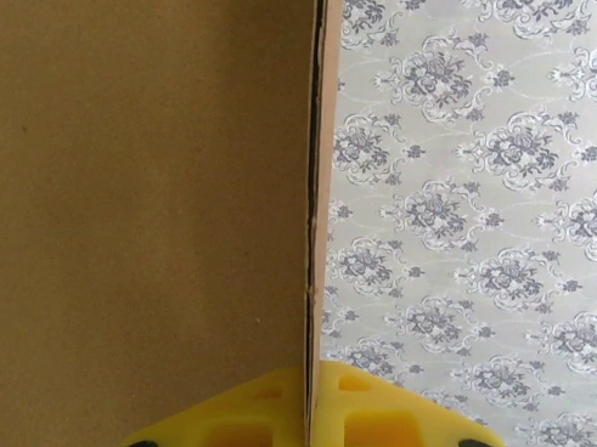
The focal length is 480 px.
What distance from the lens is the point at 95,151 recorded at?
147 mm

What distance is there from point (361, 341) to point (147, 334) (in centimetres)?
37.7

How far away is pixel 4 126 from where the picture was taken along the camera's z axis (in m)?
0.149

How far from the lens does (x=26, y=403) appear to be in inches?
6.33

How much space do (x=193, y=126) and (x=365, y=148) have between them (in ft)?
0.923

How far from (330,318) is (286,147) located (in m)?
0.384

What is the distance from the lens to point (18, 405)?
16.2cm

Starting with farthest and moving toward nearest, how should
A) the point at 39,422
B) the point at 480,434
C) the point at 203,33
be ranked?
1. the point at 39,422
2. the point at 203,33
3. the point at 480,434

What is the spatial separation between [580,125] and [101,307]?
0.346 m

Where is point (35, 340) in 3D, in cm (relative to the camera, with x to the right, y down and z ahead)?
(-8.8, 3.9, 16.0)

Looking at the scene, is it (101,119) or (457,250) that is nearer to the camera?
(101,119)

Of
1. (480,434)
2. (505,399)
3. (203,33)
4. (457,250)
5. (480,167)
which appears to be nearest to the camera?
(480,434)

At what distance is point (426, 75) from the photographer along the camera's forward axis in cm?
36.5

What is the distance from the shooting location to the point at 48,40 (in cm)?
14.3

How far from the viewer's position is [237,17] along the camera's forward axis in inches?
5.39

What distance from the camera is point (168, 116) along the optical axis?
0.468ft

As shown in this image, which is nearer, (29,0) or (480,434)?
(480,434)

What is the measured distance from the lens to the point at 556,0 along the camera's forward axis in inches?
12.45

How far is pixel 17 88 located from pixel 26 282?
0.207ft

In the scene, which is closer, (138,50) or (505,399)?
(138,50)

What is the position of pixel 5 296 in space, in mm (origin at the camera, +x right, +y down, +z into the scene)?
(-98, 25, 160)

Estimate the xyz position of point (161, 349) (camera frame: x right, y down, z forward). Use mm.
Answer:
(-43, 39, 149)

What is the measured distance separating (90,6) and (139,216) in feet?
0.214
